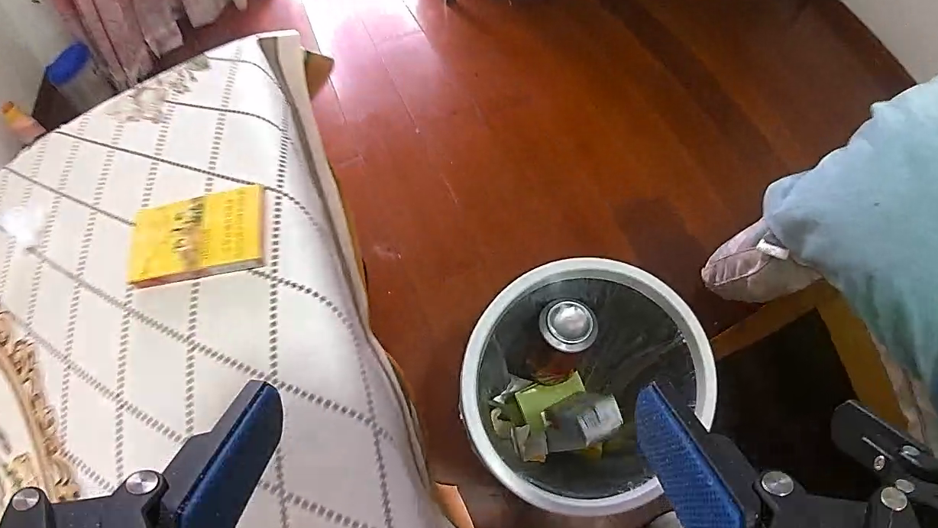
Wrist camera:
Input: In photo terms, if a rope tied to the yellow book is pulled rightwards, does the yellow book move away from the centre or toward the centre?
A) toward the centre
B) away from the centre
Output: A
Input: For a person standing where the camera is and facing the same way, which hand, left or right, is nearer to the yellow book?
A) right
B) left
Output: B
